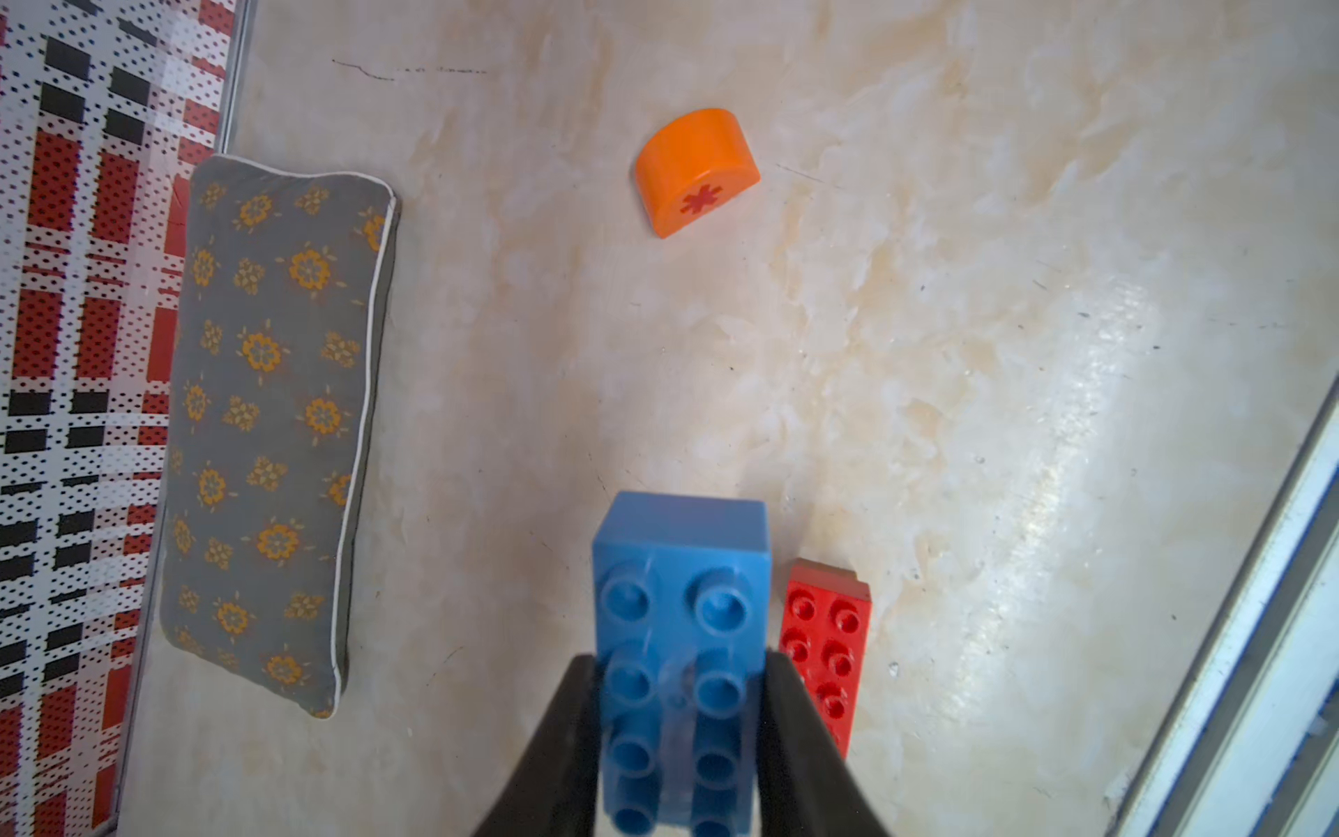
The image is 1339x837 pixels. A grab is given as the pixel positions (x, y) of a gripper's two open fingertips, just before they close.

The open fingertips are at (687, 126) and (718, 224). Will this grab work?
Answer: Yes

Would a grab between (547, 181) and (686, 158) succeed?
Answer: No

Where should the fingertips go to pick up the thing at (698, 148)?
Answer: [[637, 216], [756, 129]]

